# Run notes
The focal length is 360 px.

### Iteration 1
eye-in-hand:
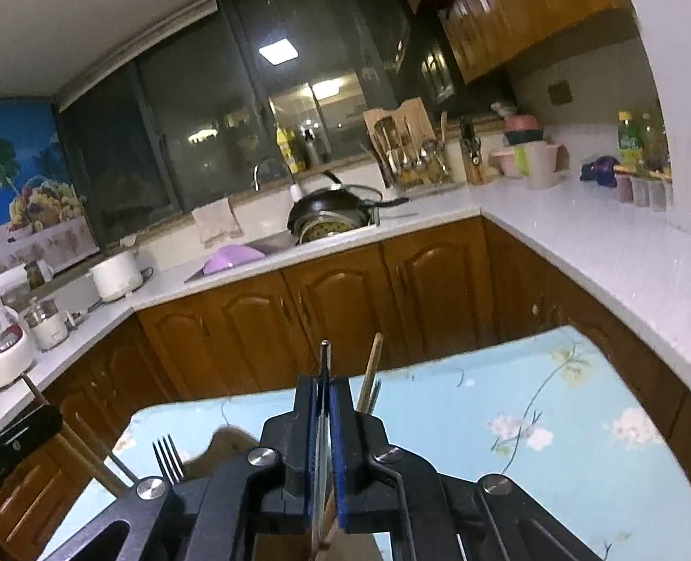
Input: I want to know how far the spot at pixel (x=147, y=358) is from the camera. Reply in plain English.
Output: Depth: 135 cm.

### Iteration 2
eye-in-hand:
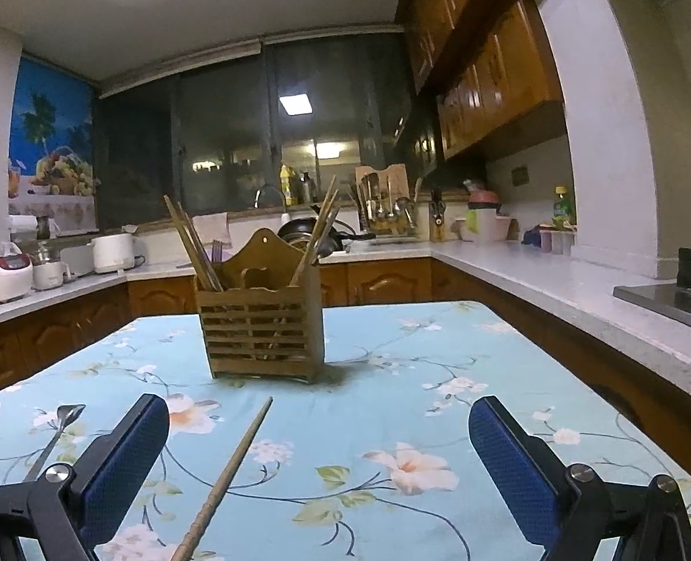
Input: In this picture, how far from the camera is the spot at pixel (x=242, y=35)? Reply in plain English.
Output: I'd estimate 187 cm.
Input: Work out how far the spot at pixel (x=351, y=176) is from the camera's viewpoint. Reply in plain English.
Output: Approximately 207 cm.

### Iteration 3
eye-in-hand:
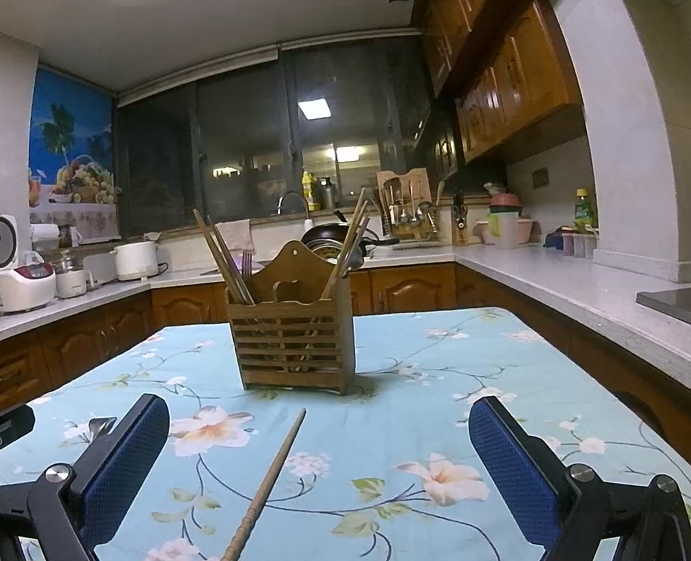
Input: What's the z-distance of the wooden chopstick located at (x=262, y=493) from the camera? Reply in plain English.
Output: About 24 cm from the camera.
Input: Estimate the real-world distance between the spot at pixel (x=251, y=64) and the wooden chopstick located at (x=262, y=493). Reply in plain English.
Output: About 246 cm.
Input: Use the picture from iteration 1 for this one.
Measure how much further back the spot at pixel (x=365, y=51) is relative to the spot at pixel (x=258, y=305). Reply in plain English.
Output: It's 28 cm deeper.
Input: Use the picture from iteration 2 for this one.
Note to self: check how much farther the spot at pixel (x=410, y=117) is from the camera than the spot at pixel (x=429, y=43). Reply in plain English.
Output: by 61 cm
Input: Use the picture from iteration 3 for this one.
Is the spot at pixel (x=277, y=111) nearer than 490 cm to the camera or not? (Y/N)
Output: Y.
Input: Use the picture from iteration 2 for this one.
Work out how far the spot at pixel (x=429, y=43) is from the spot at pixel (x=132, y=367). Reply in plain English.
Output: Around 176 cm.
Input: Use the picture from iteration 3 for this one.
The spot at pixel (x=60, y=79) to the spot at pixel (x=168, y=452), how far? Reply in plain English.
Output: It's about 249 cm.
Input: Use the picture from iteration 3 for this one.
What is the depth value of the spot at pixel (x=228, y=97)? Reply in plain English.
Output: Maybe 210 cm.
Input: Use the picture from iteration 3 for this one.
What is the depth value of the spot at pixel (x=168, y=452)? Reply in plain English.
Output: Around 29 cm.
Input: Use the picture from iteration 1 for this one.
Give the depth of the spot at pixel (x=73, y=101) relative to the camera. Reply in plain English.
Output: Maybe 163 cm.
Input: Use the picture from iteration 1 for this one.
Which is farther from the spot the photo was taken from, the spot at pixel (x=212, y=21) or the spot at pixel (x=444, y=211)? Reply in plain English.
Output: The spot at pixel (x=212, y=21) is further away.
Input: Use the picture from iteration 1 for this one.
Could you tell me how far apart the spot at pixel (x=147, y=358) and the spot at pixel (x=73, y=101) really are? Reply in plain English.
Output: Close to 182 cm.
